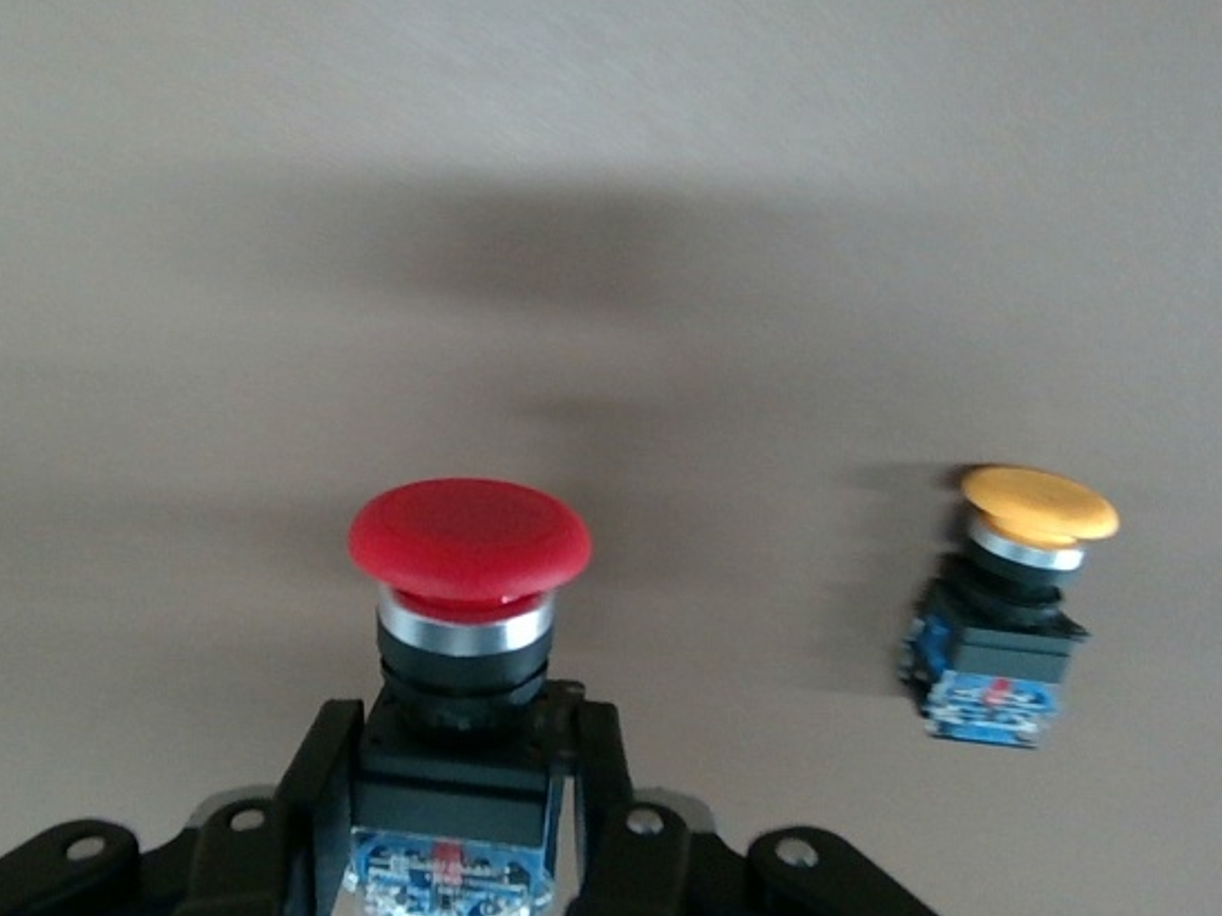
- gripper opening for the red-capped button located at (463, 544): 0.038m.
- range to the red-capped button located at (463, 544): 0.134m.
